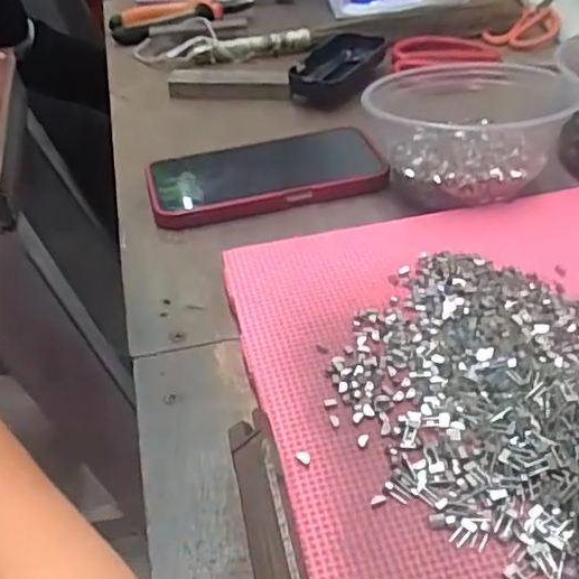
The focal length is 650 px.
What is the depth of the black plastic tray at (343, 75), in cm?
59.7
